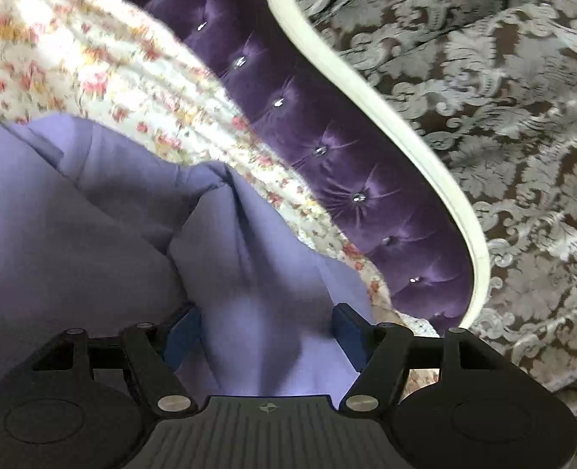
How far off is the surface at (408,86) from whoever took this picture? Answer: 44.4 cm.
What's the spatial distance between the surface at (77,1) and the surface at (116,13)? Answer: About 6.6 cm.
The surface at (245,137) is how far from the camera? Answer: Maybe 40.1 cm.
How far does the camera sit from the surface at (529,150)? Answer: Looks like 40.7 cm.
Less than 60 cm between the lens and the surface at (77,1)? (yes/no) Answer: Yes.
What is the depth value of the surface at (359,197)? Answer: 48.6 cm from the camera.
